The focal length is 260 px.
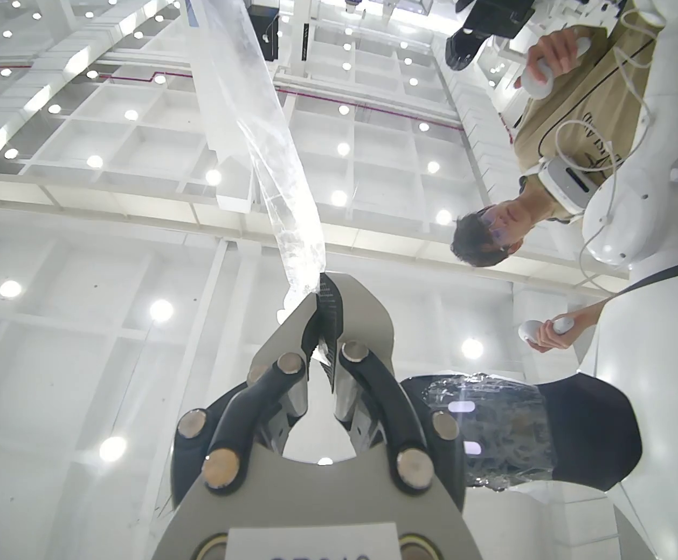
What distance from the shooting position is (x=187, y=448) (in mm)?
63

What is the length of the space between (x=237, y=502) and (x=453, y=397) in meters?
0.391

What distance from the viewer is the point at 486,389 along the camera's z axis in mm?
360

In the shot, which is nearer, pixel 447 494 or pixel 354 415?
pixel 447 494

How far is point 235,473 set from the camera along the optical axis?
5.4 cm

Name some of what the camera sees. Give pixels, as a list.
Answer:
- strip (263, 156)

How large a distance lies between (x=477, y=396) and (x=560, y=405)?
9.6cm

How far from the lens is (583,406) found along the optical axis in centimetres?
29.7

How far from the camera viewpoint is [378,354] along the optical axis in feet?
0.288

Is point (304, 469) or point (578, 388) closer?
point (304, 469)

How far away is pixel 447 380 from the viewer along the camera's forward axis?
1.313 feet

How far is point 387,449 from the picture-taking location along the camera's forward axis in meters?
0.062

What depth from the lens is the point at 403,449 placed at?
61 millimetres

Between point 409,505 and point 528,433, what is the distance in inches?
13.93

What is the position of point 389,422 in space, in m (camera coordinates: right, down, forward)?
(0.012, 0.037, 0.066)

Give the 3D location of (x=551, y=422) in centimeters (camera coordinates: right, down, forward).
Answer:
(25.3, 17.0, 30.2)

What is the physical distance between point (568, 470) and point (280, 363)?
1.309 feet
